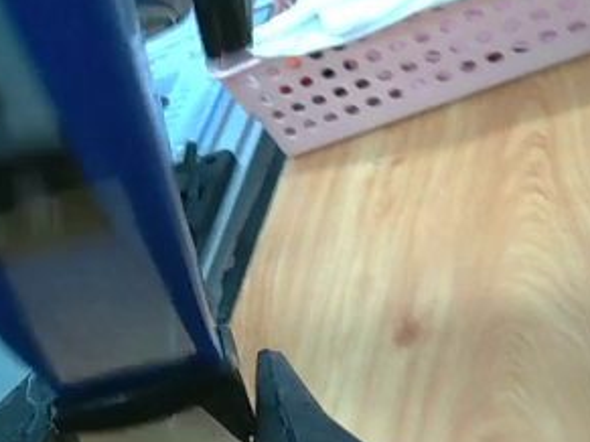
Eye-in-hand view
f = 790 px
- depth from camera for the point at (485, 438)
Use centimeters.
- 32.9cm
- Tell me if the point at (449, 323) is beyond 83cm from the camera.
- no
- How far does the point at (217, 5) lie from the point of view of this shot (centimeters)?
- 9.0cm
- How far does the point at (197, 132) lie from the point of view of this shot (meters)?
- 0.632m
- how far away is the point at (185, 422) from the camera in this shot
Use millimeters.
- 101mm
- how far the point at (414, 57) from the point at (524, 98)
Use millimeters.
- 65mm
